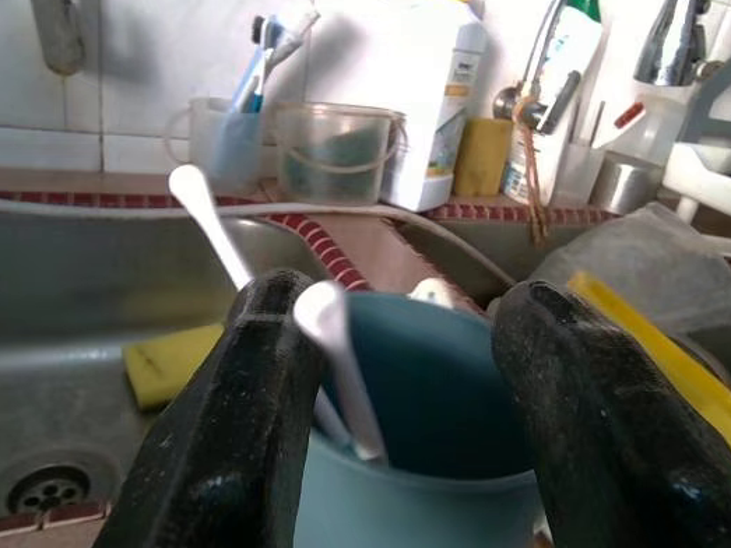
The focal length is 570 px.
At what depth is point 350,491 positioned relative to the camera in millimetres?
117

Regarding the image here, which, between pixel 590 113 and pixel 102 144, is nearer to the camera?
pixel 102 144

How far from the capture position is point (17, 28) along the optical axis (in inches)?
18.21

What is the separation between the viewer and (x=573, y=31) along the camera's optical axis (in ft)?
2.009

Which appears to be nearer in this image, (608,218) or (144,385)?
(144,385)

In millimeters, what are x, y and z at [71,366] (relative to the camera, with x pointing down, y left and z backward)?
(83, 263, -505)

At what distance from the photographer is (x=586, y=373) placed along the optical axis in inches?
2.76

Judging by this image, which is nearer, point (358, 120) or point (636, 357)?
point (636, 357)

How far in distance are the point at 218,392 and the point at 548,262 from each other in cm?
62.7

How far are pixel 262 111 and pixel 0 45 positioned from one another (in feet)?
0.721

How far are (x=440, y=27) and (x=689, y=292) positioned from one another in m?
0.373

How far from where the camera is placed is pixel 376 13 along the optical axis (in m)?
0.574

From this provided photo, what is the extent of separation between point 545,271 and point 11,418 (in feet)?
1.768

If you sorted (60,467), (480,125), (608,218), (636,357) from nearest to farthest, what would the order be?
(636,357)
(60,467)
(480,125)
(608,218)

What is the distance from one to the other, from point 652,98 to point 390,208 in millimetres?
417

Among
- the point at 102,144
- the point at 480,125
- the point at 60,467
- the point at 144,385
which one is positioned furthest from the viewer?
the point at 480,125

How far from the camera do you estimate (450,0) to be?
52.2cm

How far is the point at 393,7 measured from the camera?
576 millimetres

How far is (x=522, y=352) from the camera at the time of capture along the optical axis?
90 mm

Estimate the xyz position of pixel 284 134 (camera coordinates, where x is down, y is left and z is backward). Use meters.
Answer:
(-0.125, 0.073, -0.499)

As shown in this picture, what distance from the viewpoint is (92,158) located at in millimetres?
530

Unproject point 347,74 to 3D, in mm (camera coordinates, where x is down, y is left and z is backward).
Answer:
(-212, 19, -590)

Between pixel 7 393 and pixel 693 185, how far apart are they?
77.2cm
